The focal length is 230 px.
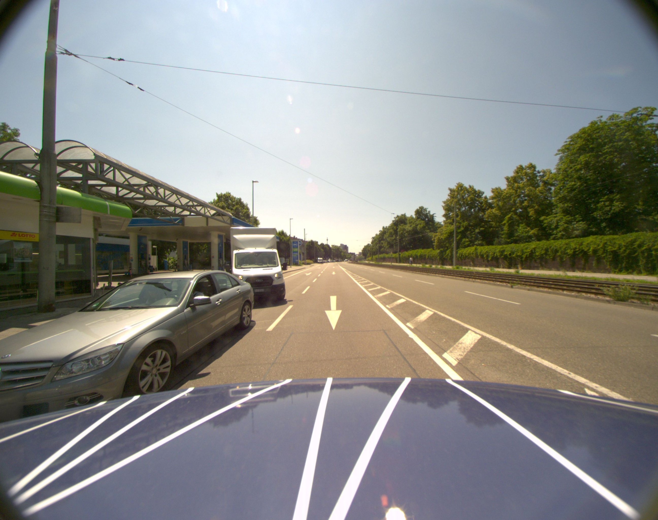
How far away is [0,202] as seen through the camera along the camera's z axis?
663cm

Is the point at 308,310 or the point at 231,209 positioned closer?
the point at 308,310

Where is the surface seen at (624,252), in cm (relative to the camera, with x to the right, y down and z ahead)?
(2134, -74, 1678)

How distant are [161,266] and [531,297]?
51705mm

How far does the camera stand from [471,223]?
128 feet

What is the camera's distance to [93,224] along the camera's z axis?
9.93m

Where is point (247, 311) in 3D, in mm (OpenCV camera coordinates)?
(-2004, 1188, 5603)

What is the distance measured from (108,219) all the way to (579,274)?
31.0 m

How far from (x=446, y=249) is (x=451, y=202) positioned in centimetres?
886

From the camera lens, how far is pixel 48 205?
694cm

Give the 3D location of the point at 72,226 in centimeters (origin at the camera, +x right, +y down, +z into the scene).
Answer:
(-797, -112, 715)

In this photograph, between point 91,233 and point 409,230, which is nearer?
point 91,233

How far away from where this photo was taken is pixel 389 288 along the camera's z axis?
12871 mm

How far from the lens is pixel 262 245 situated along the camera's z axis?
10.7 meters

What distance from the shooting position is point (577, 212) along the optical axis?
21.9 meters

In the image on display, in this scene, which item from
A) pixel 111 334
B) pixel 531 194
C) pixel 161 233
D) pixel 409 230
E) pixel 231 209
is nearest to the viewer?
pixel 111 334

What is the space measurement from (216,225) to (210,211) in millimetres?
1345

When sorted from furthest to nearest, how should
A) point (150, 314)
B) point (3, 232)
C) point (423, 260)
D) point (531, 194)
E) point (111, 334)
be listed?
point (423, 260) → point (531, 194) → point (3, 232) → point (150, 314) → point (111, 334)

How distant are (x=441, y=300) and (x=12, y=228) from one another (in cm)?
1439

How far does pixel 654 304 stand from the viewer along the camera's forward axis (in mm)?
7678

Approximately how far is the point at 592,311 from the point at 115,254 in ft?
135

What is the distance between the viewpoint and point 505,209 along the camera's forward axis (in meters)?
35.1

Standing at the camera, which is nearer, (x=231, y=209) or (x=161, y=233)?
(x=161, y=233)
